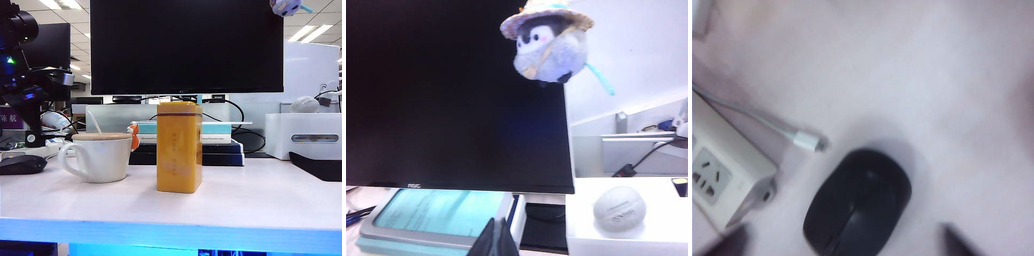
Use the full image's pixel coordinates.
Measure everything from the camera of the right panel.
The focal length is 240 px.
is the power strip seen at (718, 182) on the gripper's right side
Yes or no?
No
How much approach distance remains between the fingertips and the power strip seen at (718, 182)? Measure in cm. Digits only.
8.1
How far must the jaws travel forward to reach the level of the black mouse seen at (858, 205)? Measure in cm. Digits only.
5.3
